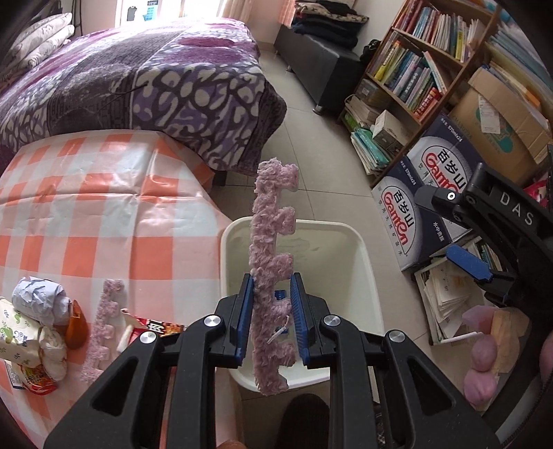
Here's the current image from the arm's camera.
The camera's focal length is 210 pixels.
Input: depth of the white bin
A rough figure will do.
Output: 31 cm
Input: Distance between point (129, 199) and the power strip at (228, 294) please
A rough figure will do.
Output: No power strip in view, so I can't say.
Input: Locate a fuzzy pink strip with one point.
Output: (272, 276)
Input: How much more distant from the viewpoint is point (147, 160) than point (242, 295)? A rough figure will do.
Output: 19 cm
